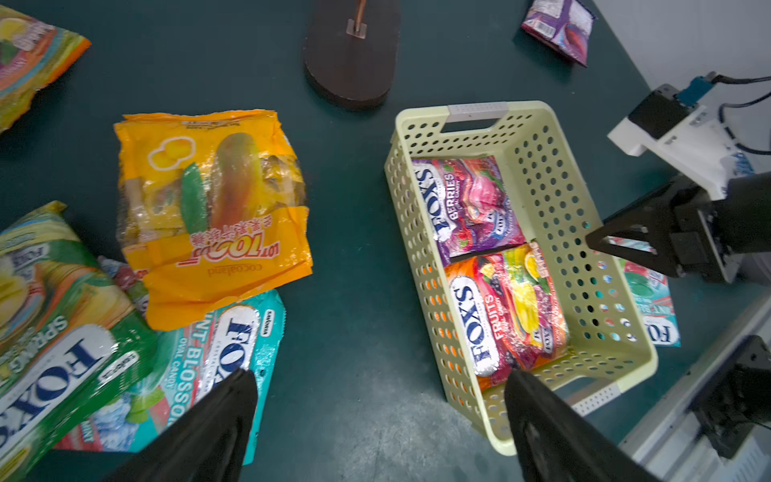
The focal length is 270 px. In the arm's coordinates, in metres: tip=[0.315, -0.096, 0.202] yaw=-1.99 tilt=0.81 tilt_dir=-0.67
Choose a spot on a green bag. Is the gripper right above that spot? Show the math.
Green bag: at (62, 333)
Spot straight below the gripper: (332, 347)
Gap right in the image ≈ -0.195 m
Gap up in the image ≈ 0.014 m
Image right, in the arm's axes = (cos(yaw), sin(yaw)) = (cos(-1.99), sin(-1.99)) = (-0.407, -0.913)
Image up, in the arm's axes = (-sin(yaw), cos(yaw)) = (0.913, -0.407)
Move = gap right · image right + gap up · image up = -0.195 · (-0.407, -0.913) + 0.014 · (0.913, -0.407) = (0.092, 0.172) m
New position = tip + move = (0.315, -0.096) + (0.092, 0.172) = (0.407, 0.076) m
Length of the move = √(0.092² + 0.172²) = 0.195 m
Lined up (within 0.02 m)? 0.195 ≥ 0.02, so no
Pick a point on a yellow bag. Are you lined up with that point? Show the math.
Yellow bag: at (217, 217)
Spot straight below the gripper: (332, 347)
Gap right in the image ≈ -0.109 m
Gap up in the image ≈ 0.104 m
Image right, in the arm's axes = (cos(yaw), sin(yaw)) = (cos(-1.99), sin(-1.99)) = (-0.407, -0.913)
Image up, in the arm's axes = (-sin(yaw), cos(yaw)) = (0.913, -0.407)
Move = gap right · image right + gap up · image up = -0.109 · (-0.407, -0.913) + 0.104 · (0.913, -0.407) = (0.139, 0.057) m
New position = tip + move = (0.315, -0.096) + (0.139, 0.057) = (0.454, -0.039) m
Length of the move = √(0.139² + 0.057²) = 0.150 m
Lined up (within 0.02 m)? 0.150 ≥ 0.02, so no
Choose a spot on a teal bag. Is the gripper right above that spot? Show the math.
Teal bag: at (233, 346)
Spot straight below the gripper: (332, 347)
Gap right in the image ≈ -0.087 m
Gap up in the image ≈ 0.003 m
Image right, in the arm's axes = (cos(yaw), sin(yaw)) = (cos(-1.99), sin(-1.99)) = (-0.407, -0.913)
Image up, in the arm's axes = (-sin(yaw), cos(yaw)) = (0.913, -0.407)
Move = gap right · image right + gap up · image up = -0.087 · (-0.407, -0.913) + 0.003 · (0.913, -0.407) = (0.038, 0.078) m
New position = tip + move = (0.315, -0.096) + (0.038, 0.078) = (0.353, -0.018) m
Length of the move = √(0.038² + 0.078²) = 0.087 m
Lined up (within 0.02 m)? 0.087 ≥ 0.02, so no
